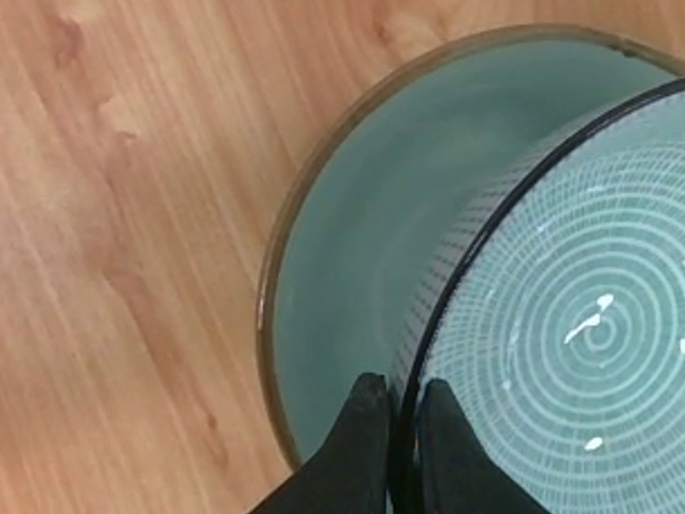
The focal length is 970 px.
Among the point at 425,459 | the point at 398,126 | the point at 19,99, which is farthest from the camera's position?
the point at 19,99

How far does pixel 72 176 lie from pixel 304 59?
6.3cm

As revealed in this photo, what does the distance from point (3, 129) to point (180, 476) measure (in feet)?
0.308

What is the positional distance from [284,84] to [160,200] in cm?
4.2

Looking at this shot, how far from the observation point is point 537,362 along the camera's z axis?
0.573ft

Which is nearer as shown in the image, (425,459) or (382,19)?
(425,459)

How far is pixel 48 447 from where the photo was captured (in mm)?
238

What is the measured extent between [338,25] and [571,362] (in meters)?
0.111

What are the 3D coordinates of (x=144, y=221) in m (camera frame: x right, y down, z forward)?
(-0.047, -0.009, 0.239)

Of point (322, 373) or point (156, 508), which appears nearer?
point (322, 373)

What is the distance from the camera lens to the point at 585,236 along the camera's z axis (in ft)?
0.560

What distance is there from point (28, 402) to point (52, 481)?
20 millimetres

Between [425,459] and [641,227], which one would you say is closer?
[425,459]

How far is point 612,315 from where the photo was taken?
179 mm

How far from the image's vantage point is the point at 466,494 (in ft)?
0.314

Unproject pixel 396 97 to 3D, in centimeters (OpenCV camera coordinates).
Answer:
(1.0, -3.0, 18.4)

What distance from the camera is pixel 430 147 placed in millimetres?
188

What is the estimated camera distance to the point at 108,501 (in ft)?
0.791

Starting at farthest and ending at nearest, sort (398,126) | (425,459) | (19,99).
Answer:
(19,99)
(398,126)
(425,459)

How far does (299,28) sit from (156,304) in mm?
77

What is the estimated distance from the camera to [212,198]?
0.793 feet

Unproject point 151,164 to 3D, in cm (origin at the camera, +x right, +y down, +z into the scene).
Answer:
(-4.6, -2.2, 23.9)

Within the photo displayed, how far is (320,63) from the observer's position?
0.244 m
